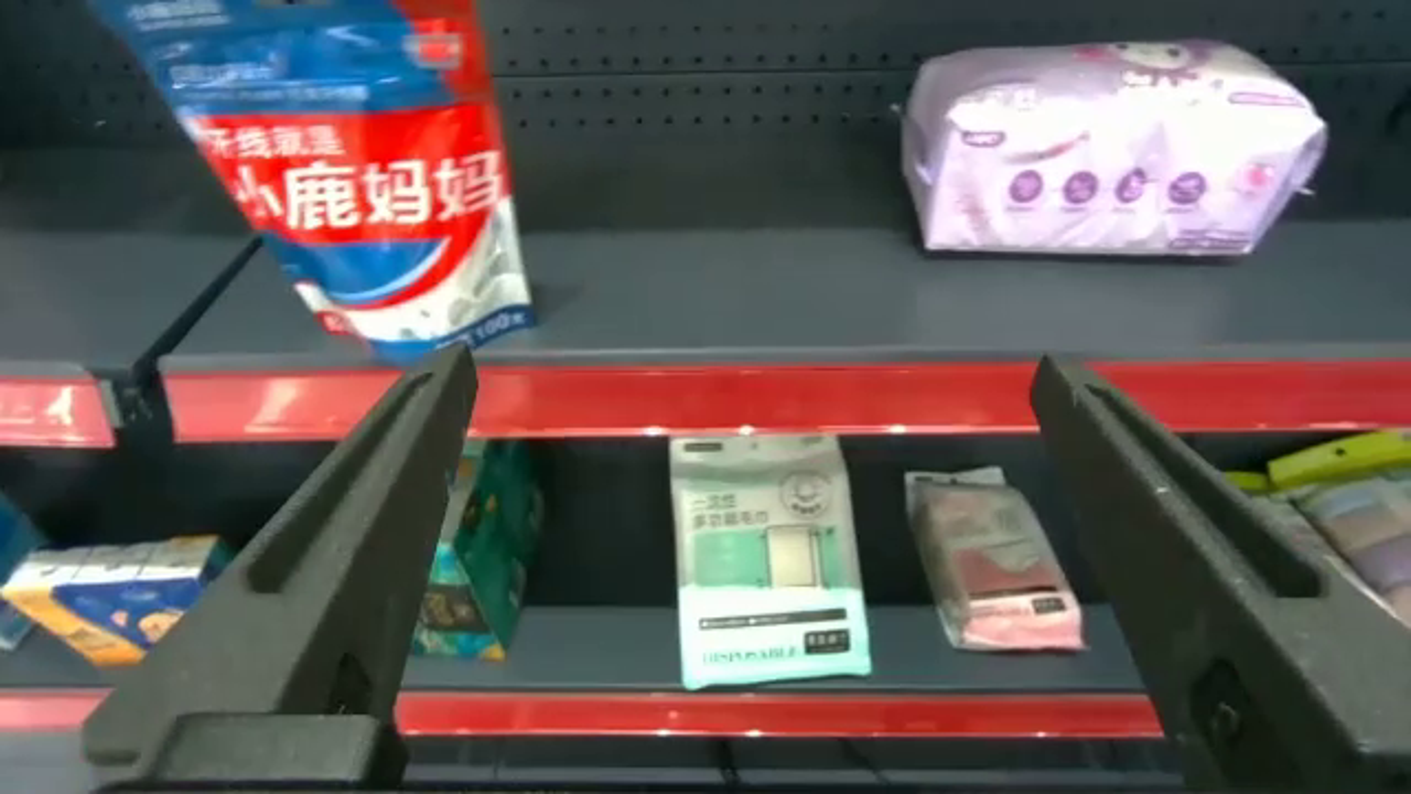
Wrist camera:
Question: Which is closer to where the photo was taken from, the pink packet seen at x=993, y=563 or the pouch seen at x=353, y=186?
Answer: The pouch.

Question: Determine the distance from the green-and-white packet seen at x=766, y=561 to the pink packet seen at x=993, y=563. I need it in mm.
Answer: 235 mm.

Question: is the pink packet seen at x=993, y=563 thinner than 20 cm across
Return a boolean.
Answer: True

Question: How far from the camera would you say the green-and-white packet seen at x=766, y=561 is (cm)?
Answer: 71.5 cm.

